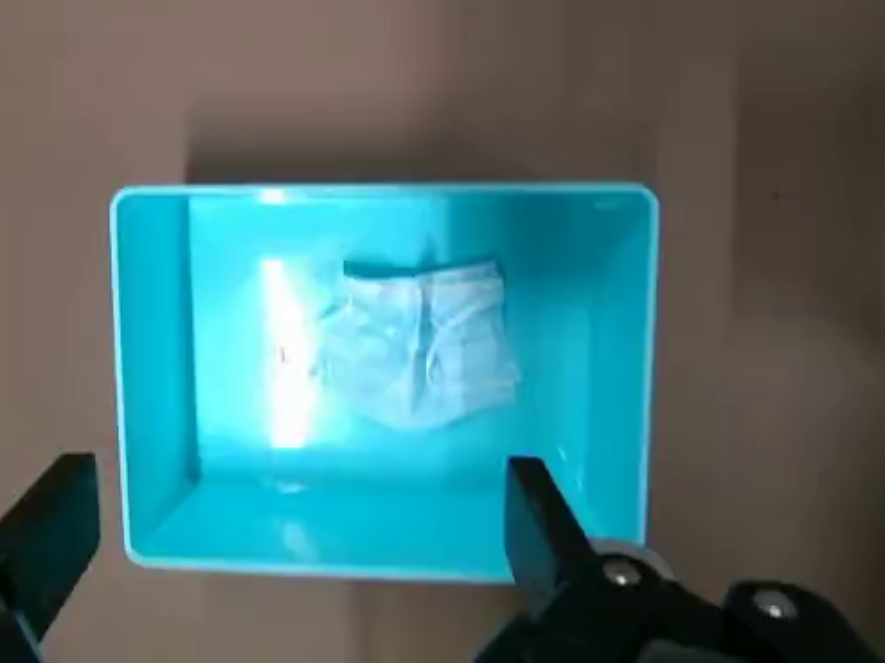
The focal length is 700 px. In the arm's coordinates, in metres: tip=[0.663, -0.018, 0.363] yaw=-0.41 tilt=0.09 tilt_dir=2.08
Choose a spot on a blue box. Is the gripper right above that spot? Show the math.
Blue box: at (254, 475)
Where the gripper would land: (374, 278)
Offset right in the image ≈ -0.094 m
Offset up in the image ≈ -0.155 m
Image right, in the arm's axes = (cos(yaw), sin(yaw)) = (cos(-0.41), sin(-0.41)) = (0.917, -0.399)
Image up, in the arm's axes = (-sin(yaw), cos(yaw)) = (0.399, 0.917)
Move = offset right × image right + offset up × image up = -0.094 × (0.917, -0.399) + (-0.155) × (0.399, 0.917) = (-0.148, -0.105) m
Target = tip + move = (0.663, -0.018) + (-0.148, -0.105) = (0.515, -0.123) m
Distance to move = √((-0.148)² + (-0.105)²) = 0.181 m
Lined up (within 0.02 m)? 0.181 ≥ 0.02, so no
